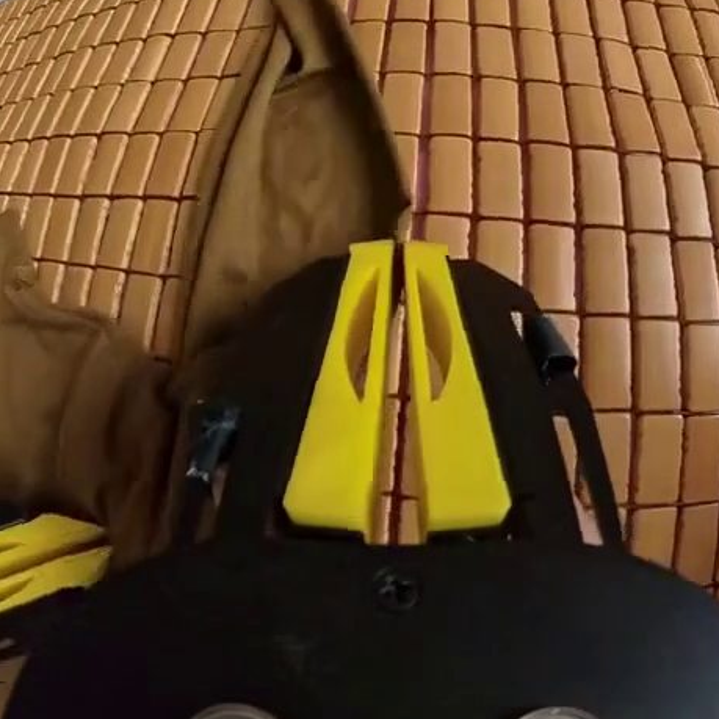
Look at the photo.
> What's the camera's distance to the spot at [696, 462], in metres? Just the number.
0.145
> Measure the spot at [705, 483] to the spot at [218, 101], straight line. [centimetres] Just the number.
28.5
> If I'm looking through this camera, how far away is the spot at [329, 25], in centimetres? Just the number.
18.3
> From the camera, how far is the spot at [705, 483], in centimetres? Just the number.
14.4
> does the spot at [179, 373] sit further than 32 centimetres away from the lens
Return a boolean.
false
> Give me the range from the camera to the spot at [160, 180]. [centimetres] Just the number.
19.3
